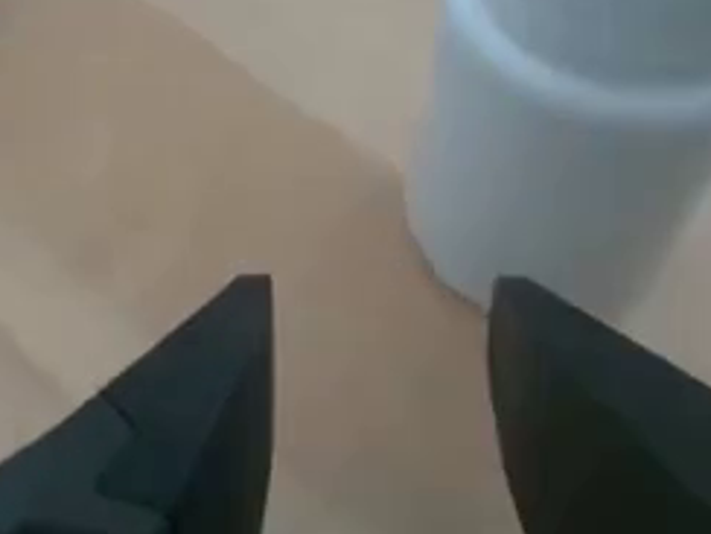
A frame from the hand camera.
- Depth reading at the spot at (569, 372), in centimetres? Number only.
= 8.5
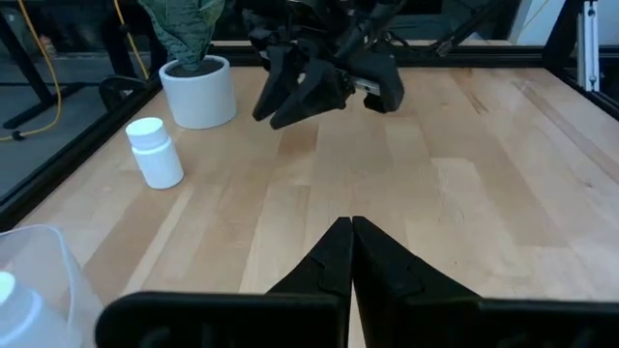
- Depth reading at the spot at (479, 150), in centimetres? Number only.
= 38.8
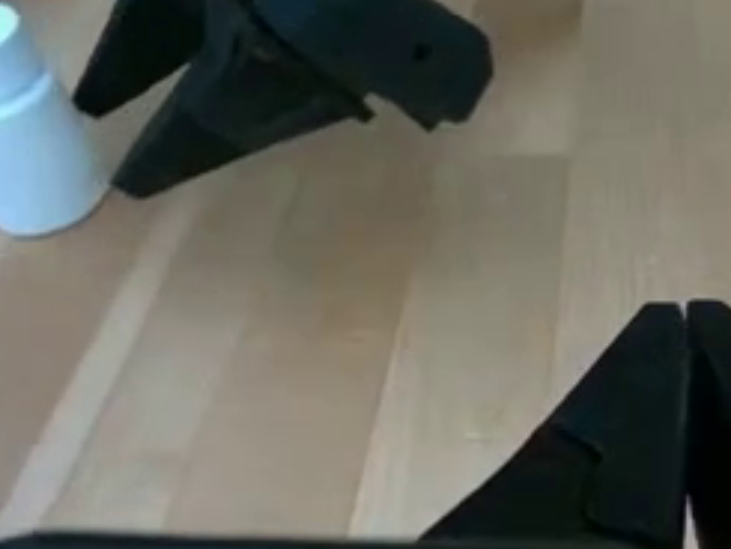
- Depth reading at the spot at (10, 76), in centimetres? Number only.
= 32.1
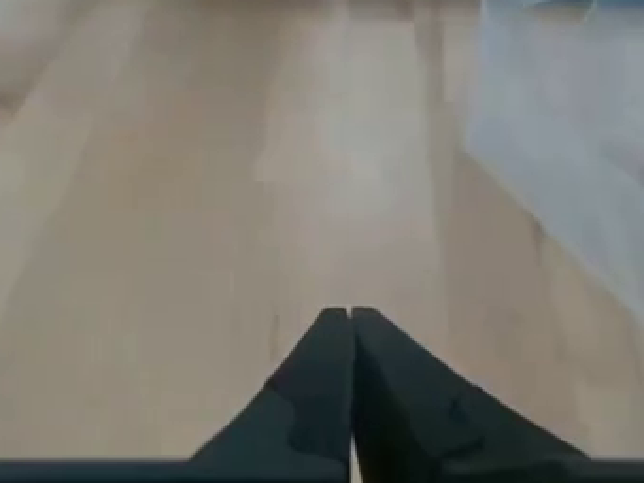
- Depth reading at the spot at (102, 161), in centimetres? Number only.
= 32.4
